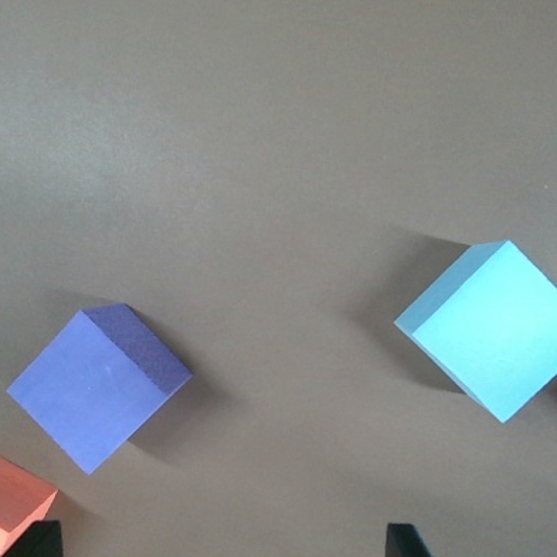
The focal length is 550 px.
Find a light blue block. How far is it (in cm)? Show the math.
Position in the image: (495, 322)
Edges: (449, 376), (546, 278)
Apparent size = √((546 − 449)² + (376 − 278)²) = 138 px
Physical size ≈ 6.0 cm
Distance = focal length × physical size ÷ apparent size = 550 × 6.0 ÷ 138 = 23.9 cm
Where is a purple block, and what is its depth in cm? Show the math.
Position in the image: (104, 376)
Edges: (45, 431), (149, 330)
Apparent size = √((149 − 45)² + (431 − 330)²) = 145 px
Physical size ≈ 7.7 cm
Distance = focal length × physical size ÷ apparent size = 550 × 7.7 ÷ 145 = 29.2 cm
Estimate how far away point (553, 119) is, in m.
0.29
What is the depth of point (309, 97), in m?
0.30
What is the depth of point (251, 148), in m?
0.30
